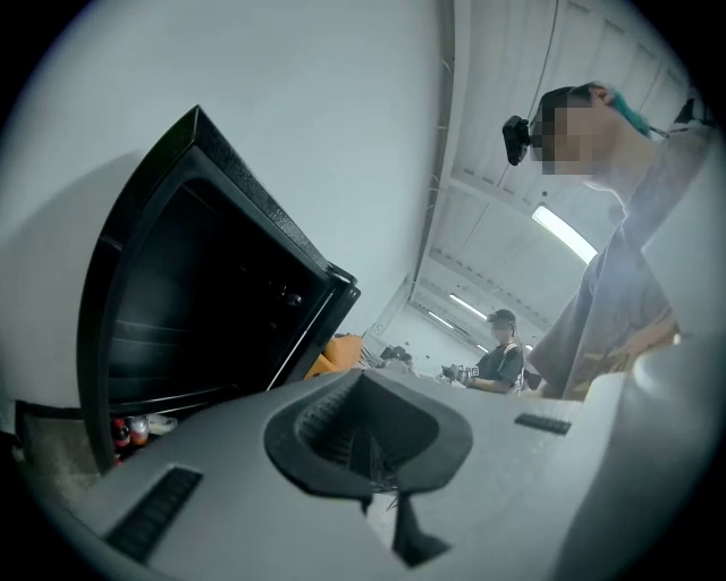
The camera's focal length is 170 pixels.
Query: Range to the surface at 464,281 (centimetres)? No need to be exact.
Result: about 319 cm
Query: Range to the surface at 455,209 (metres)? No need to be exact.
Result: about 2.03 m
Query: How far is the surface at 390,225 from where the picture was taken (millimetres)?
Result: about 1409 mm
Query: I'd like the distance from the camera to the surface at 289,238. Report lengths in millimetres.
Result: about 201 mm
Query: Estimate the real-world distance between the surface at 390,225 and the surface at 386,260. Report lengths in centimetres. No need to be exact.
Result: about 49 cm
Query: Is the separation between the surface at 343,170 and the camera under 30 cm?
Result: no
